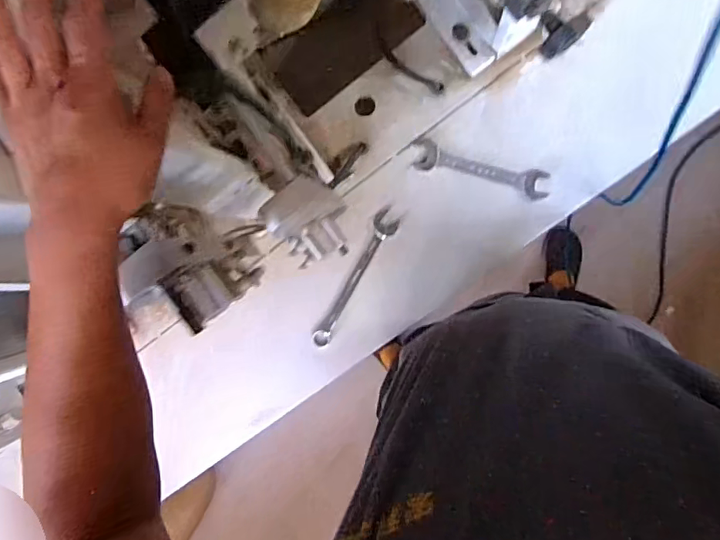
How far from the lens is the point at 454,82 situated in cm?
89.5

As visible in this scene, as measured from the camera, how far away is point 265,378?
3.287ft

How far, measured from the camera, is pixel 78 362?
0.354 metres

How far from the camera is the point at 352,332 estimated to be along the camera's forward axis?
37.80 inches

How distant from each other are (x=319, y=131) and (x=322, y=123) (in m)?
0.015

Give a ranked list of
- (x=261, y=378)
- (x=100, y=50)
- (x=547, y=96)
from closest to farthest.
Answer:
(x=100, y=50)
(x=547, y=96)
(x=261, y=378)

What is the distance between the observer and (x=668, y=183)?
137.6 cm

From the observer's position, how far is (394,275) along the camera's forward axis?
3.101 ft

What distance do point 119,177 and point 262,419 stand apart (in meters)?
0.781

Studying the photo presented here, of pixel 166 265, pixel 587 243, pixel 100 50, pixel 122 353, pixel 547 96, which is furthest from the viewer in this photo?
pixel 587 243

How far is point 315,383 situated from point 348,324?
13.7cm

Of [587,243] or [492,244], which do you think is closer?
[492,244]

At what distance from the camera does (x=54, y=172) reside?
0.334 meters

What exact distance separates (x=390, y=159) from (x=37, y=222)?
668mm

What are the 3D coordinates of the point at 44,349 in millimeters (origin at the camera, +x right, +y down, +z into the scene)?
(-214, 54, 351)

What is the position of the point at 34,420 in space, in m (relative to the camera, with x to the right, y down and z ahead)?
(-0.225, 0.104, 0.358)

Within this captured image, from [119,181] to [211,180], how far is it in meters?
0.218

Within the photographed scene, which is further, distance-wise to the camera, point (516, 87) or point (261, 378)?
point (261, 378)

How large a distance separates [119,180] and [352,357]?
0.676 m

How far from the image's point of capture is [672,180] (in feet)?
4.489

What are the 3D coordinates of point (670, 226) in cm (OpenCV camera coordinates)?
(83.4, -11.7, 139.4)

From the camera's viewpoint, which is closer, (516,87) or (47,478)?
(47,478)

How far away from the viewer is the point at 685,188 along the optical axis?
1.346 meters
